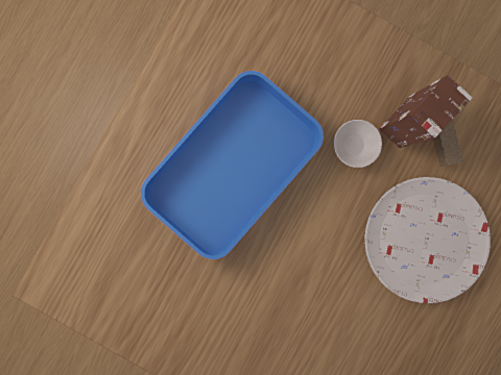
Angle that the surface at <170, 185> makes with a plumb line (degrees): 90
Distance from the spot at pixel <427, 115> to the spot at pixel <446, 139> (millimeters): 146
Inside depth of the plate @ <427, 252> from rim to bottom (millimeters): 13
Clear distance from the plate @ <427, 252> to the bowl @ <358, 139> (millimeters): 60
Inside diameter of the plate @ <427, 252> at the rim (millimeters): 217
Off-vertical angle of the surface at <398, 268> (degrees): 89
